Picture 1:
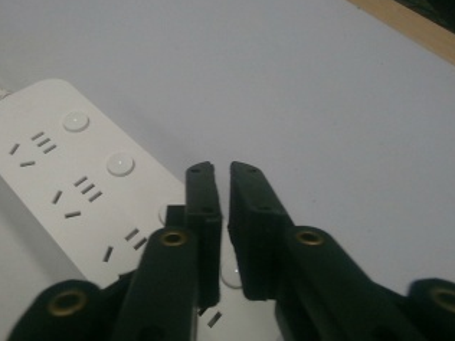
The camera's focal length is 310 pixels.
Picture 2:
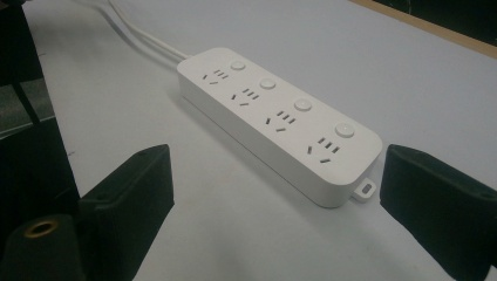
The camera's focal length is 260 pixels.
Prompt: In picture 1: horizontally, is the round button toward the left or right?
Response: left

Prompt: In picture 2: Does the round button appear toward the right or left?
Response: right

